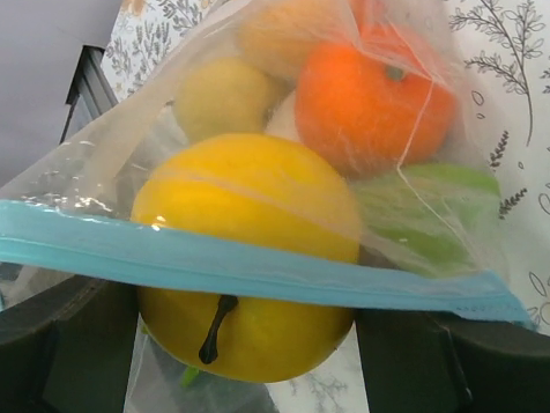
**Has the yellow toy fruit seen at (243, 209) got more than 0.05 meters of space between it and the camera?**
yes

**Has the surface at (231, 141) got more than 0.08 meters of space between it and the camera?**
yes

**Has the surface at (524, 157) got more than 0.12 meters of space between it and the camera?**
yes

